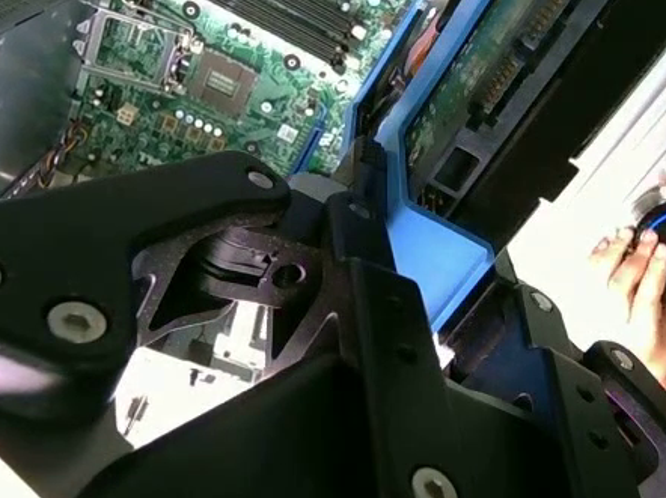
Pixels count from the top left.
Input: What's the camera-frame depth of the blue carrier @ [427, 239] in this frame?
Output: 0.130 meters.
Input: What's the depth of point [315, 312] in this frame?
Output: 0.104 meters.
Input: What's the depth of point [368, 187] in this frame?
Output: 0.140 meters.
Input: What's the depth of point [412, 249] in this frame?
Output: 0.132 meters.
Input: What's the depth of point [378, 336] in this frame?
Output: 0.084 meters.
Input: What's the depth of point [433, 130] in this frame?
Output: 0.144 meters.
